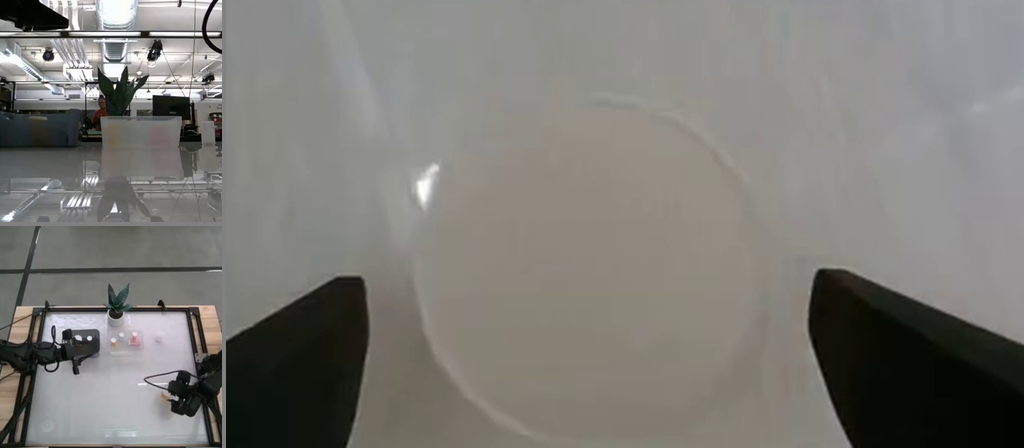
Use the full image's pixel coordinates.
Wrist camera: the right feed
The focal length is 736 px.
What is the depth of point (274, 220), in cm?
16.1
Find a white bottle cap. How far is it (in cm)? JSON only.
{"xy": [585, 265], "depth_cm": 9.7}
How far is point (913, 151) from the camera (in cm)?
15.8
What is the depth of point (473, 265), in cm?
9.6
